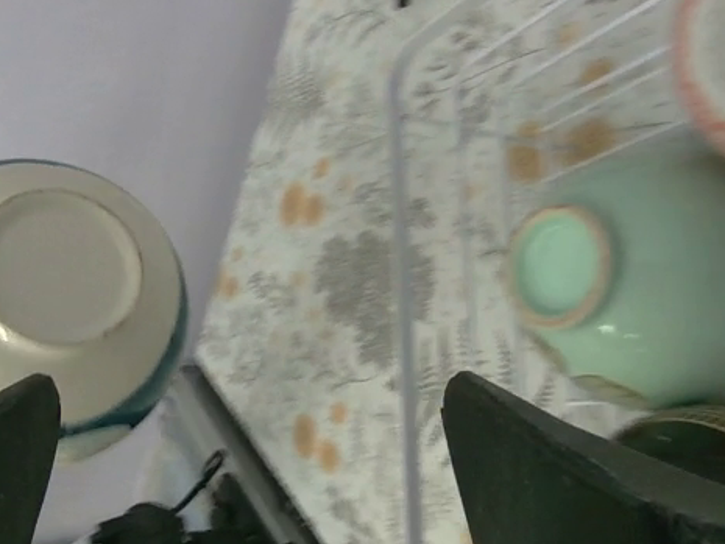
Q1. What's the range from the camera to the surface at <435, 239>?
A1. 486 millimetres

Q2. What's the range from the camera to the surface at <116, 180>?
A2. 718 millimetres

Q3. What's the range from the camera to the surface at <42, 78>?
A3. 643 millimetres

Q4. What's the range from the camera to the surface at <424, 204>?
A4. 501 millimetres

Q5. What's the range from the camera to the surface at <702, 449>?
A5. 259 millimetres

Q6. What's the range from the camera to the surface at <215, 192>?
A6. 786 millimetres

